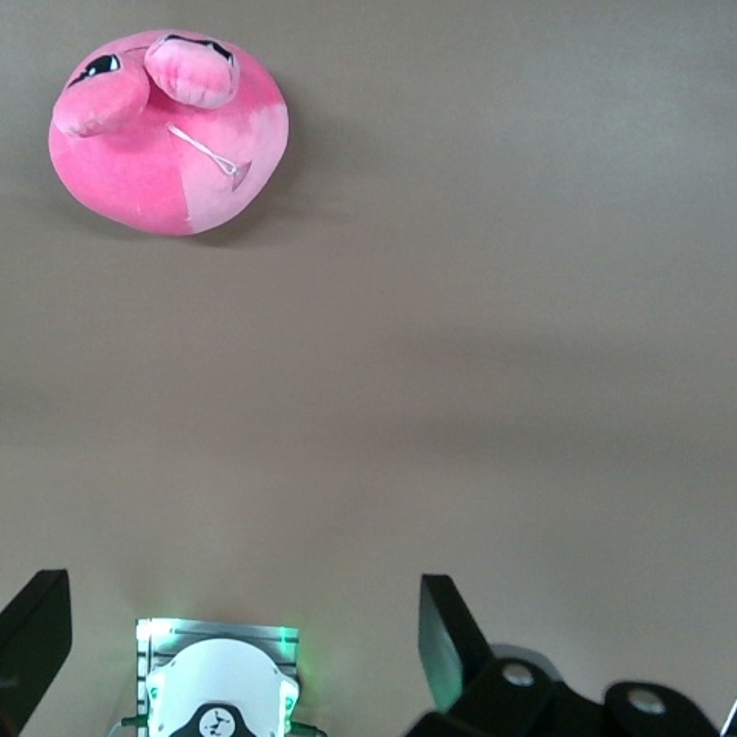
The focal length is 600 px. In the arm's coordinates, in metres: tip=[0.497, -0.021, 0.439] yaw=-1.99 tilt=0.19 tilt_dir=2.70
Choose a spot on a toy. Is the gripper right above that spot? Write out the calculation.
Toy: pixel (169, 126)
Spot straight below the gripper: (276, 297)
Error right in the picture ≈ -0.065 m
Error up in the picture ≈ 0.144 m
Picture right, in the arm's axes = (cos(yaw), sin(yaw)) = (cos(-1.99), sin(-1.99)) = (-0.407, -0.913)
Picture up, in the arm's axes = (-sin(yaw), cos(yaw)) = (0.913, -0.407)
Move = error right × picture right + error up × picture up = -0.065 × (-0.407, -0.913) + 0.144 × (0.913, -0.407) = (0.158, 0.001) m
Target = tip + move = (0.497, -0.021) + (0.158, 0.001) = (0.655, -0.020) m
Length of the move = √(0.158² + 0.001²) = 0.158 m
Lined up (within 0.02 m)? 0.158 ≥ 0.02, so no
